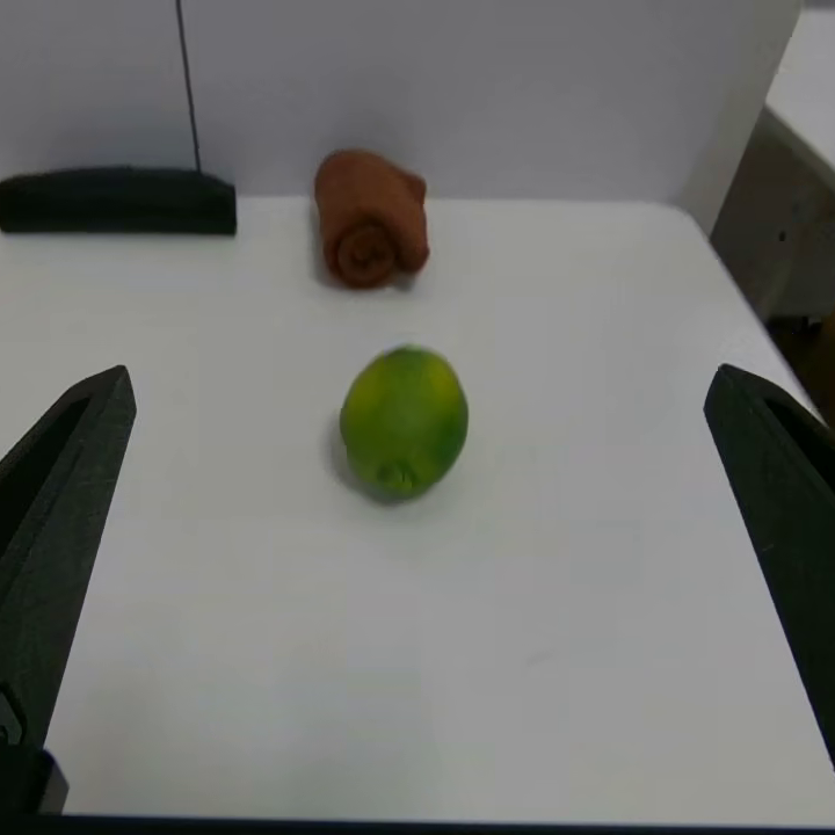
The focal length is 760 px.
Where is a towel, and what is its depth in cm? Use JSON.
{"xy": [372, 218], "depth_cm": 48.9}
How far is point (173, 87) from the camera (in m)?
0.56
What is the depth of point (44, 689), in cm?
8.5
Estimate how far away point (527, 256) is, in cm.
57.1
